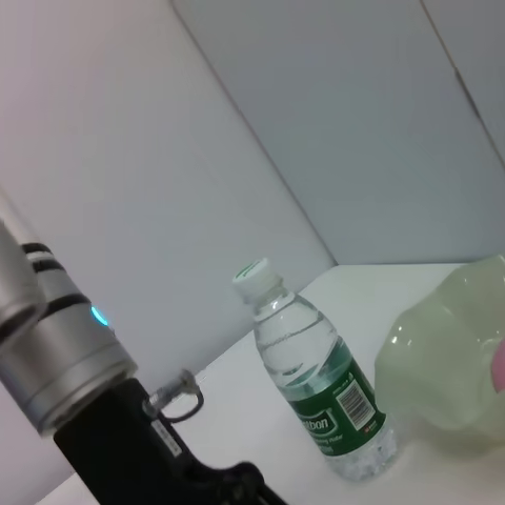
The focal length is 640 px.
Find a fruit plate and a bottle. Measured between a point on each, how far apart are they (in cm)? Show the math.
Fruit plate: pixel (443, 359), depth ≈ 52.5 cm
Bottle: pixel (317, 379), depth ≈ 44.9 cm
Difference across the image ≈ 10.4 cm
Depth difference = 52.5 - 44.9 = 7.6 cm
Straight-line distance = sqrt(difference across the image^2 + depth difference^2) = sqrt(10.4^2 + 7.6^2) = 12.9 cm
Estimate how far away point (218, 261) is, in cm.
92.0
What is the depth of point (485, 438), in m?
0.423
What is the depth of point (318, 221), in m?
0.944
